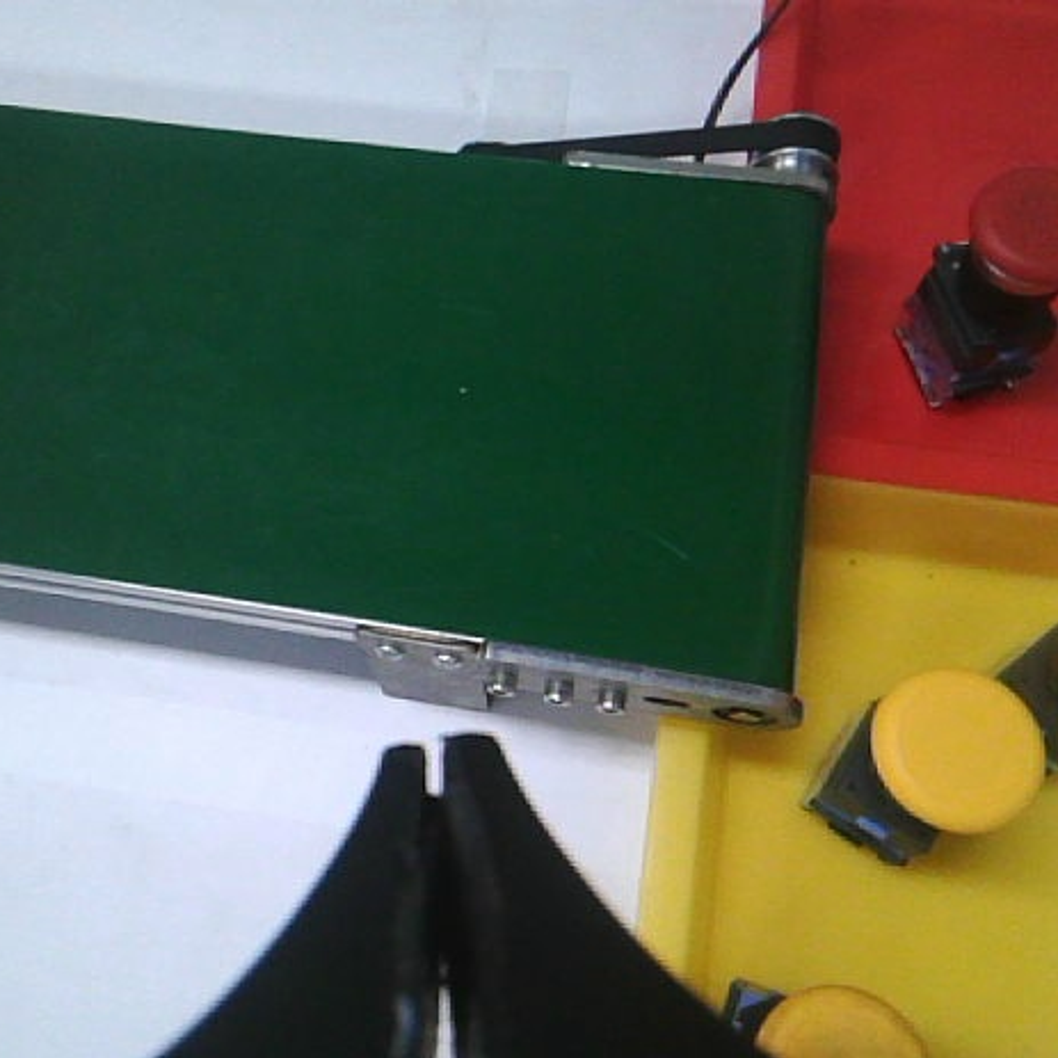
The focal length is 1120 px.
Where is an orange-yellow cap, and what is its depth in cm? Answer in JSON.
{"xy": [832, 1034], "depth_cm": 24.2}
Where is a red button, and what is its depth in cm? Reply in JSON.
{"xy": [1045, 229], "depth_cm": 30.9}
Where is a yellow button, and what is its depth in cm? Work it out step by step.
Location: (954, 736)
Opposite edges: (902, 804), (1014, 692)
Size in pixels = sqrt((1014 - 902)^2 + (804 - 692)^2) = 158 px
True size ≈ 3.8 cm
Depth = focal length * true size / size in pixels = 1120 * 3.8 / 158 = 26.9 cm
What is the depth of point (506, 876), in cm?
8.5
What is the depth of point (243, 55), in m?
0.451
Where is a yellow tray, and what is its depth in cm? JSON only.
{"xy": [1020, 942], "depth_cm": 31.3}
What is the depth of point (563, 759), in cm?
34.6
